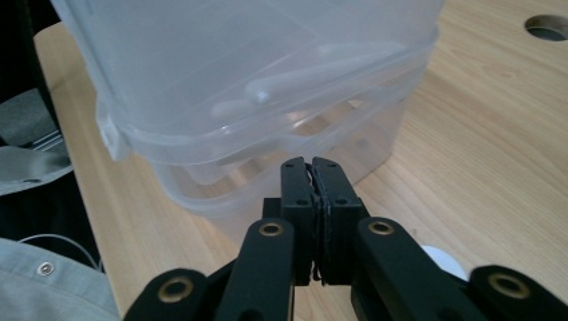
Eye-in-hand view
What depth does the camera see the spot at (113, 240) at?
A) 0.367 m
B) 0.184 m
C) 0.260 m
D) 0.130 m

C

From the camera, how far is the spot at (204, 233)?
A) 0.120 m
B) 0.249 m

B

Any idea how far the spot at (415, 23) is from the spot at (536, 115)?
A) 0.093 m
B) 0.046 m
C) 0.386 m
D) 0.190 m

D

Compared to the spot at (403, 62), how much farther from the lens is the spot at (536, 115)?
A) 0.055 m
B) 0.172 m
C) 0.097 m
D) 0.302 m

C

